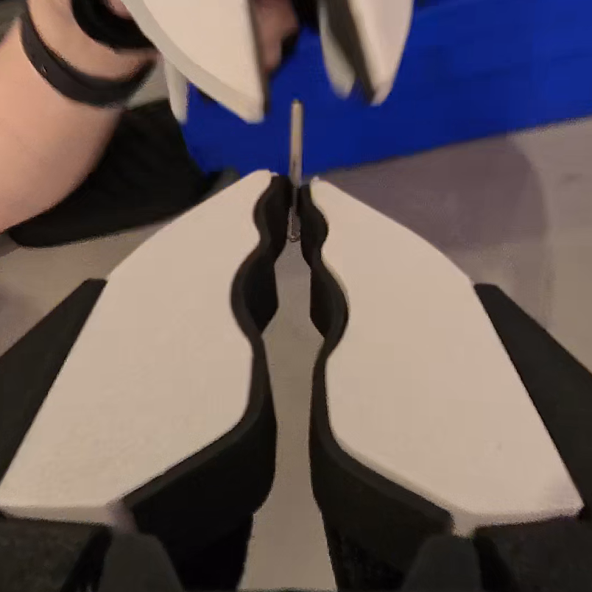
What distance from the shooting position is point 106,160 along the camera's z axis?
44.0 centimetres

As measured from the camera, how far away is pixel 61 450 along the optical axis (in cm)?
7.0

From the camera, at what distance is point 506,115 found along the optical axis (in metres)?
0.327

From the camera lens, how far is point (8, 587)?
0.193 feet

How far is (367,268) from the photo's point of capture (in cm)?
9.8

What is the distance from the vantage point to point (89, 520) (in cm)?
6.4

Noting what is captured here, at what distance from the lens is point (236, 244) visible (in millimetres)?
102
